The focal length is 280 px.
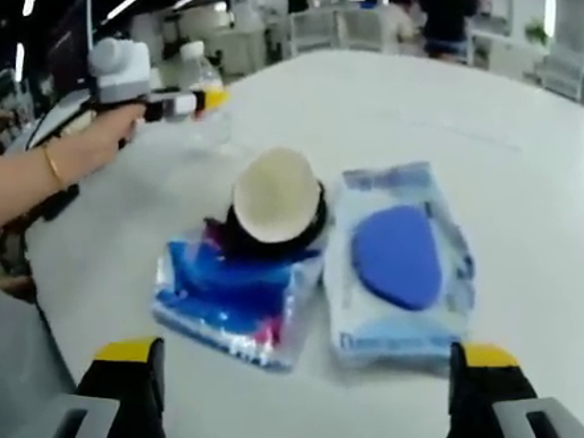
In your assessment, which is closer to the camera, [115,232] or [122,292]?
[122,292]

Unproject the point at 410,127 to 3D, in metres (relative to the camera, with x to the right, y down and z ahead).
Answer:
(0.189, -0.149, 0.407)

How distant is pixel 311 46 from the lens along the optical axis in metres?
2.56

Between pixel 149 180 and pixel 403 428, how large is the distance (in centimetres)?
45.0

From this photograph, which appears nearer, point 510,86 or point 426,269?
point 426,269

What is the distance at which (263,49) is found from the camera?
3105 mm

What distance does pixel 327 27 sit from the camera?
2.42m

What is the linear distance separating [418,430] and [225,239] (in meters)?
0.23

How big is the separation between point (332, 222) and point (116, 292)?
9.44 inches

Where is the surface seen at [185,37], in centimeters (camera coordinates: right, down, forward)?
(-207.6, -348.5, 428.9)

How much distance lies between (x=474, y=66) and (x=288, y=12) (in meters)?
2.04

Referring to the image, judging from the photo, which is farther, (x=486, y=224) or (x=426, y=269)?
(x=486, y=224)

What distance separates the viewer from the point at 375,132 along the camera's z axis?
40.6cm

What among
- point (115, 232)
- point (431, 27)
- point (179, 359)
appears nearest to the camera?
point (179, 359)

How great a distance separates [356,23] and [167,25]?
4101 mm

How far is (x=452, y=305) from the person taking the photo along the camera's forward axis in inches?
7.16

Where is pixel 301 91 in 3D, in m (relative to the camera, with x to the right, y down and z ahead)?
(0.021, -0.291, 0.595)

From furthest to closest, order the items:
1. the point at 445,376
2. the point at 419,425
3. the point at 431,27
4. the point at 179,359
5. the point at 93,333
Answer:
the point at 431,27 → the point at 93,333 → the point at 179,359 → the point at 445,376 → the point at 419,425

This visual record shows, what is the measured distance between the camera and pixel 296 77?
70.3 cm

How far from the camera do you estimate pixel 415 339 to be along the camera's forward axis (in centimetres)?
16.0

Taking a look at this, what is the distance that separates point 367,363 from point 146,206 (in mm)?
335

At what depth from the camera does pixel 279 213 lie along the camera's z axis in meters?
0.22

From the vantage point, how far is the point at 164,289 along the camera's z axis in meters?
0.22
